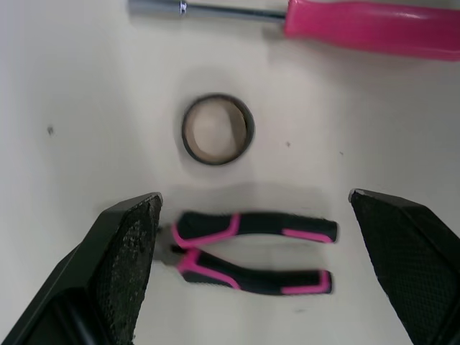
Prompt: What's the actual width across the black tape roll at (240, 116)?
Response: 0.038 meters.

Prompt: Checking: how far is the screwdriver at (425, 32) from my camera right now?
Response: 0.124 meters.

